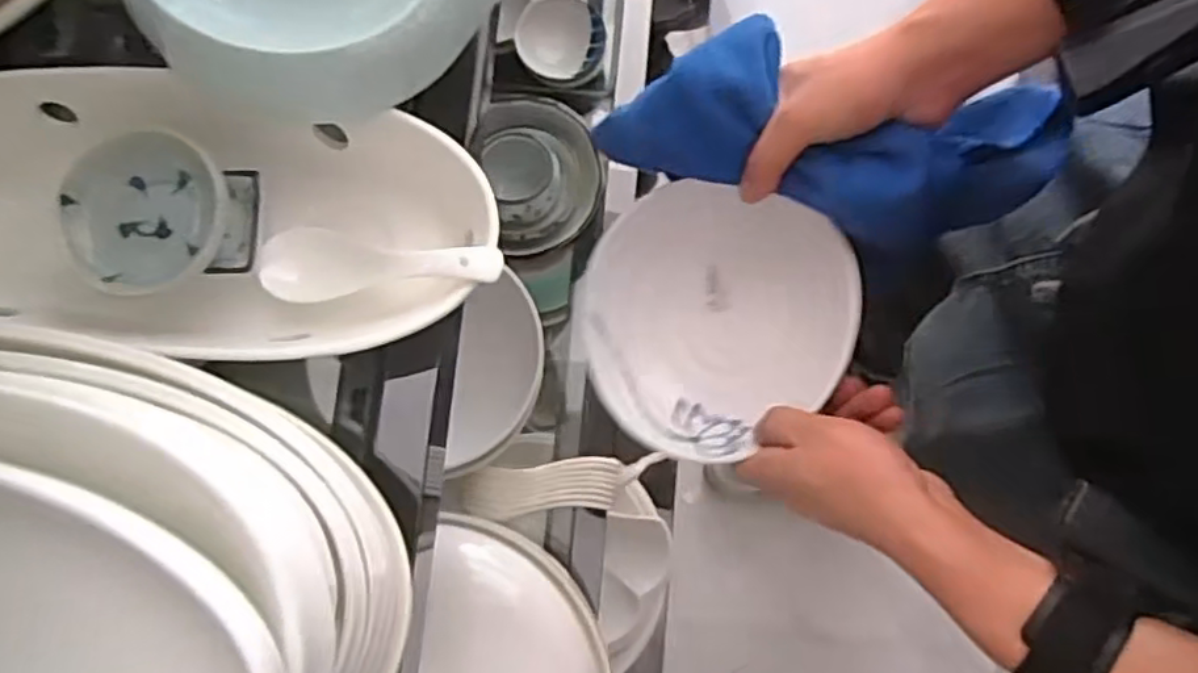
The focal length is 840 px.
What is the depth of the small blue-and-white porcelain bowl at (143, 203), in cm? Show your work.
Edge pixels: (59, 212), (225, 212)
Real size across the line of sight ~ 8.3 cm
Size in pixels = 225 - 59 = 166 px
Depth = focal length * real size / size in pixels = 840 * 8.3 / 166 = 42.0 cm
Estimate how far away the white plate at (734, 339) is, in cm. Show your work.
Edge pixels: (572, 321), (860, 321)
Real size across the line of sight ~ 19.0 cm
Size in pixels = 860 - 572 = 288 px
Depth = focal length * real size / size in pixels = 840 * 19.0 / 288 = 55.4 cm
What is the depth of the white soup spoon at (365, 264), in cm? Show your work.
Edge pixels: (260, 264), (505, 264)
Real size across the line of sight ~ 12.3 cm
Size in pixels = 505 - 260 = 245 px
Depth = focal length * real size / size in pixels = 840 * 12.3 / 245 = 42.2 cm
